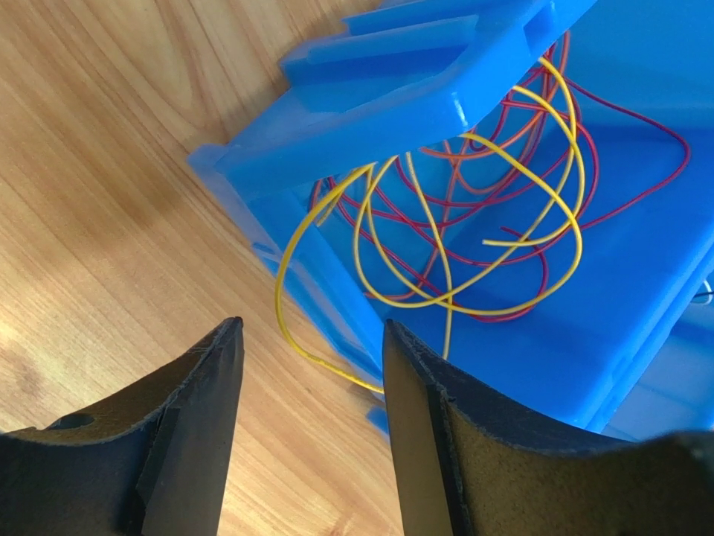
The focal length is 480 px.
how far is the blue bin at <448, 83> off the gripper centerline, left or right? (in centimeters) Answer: 2.9 right
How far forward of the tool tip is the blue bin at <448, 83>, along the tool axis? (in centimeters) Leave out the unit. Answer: 1.7
